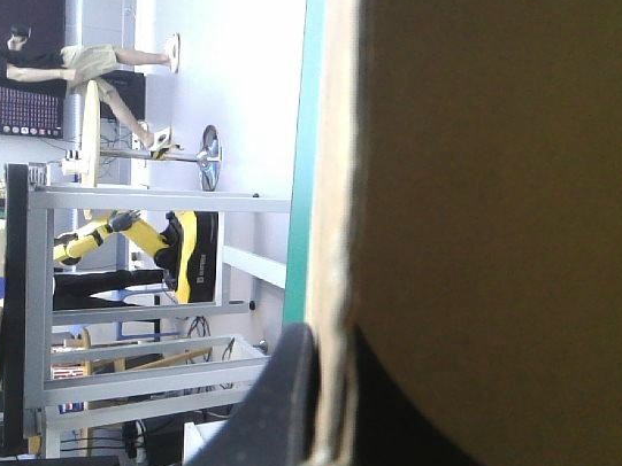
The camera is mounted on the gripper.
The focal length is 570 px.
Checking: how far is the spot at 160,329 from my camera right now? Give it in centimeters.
398.1 cm.
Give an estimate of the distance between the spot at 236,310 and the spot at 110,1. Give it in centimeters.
I'd say 367.4 cm.
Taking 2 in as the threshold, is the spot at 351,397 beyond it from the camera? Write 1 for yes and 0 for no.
1
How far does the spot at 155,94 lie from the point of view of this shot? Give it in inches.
It's about 208.4 in away.
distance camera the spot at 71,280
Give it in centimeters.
That's 362.7 cm.
